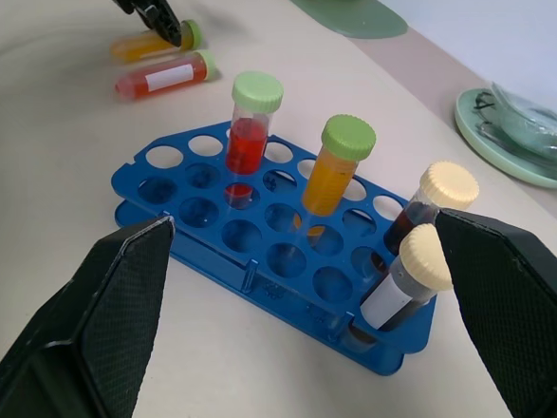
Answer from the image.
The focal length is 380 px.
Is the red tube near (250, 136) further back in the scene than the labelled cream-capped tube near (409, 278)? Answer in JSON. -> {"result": true}
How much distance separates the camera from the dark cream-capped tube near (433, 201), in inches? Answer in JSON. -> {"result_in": 9.2}
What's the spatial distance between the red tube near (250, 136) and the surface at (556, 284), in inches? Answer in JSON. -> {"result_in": 8.8}
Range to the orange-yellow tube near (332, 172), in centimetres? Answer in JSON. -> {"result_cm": 25.2}
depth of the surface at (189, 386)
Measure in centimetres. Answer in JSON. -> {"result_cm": 23.1}
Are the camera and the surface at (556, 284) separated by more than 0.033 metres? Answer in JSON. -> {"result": true}
